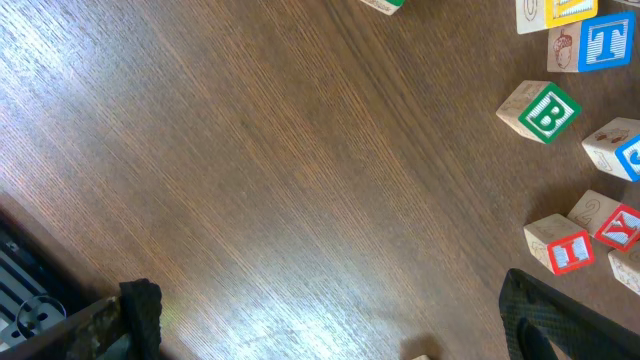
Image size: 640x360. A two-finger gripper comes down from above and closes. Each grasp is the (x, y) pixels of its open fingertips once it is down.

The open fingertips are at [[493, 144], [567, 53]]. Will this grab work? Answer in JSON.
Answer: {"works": false, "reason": "blocked"}

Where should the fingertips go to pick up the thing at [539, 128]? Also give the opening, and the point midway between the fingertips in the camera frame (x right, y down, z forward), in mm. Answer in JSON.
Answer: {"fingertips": [[492, 72], [559, 149]], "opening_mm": 80, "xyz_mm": [151, -50, 235]}

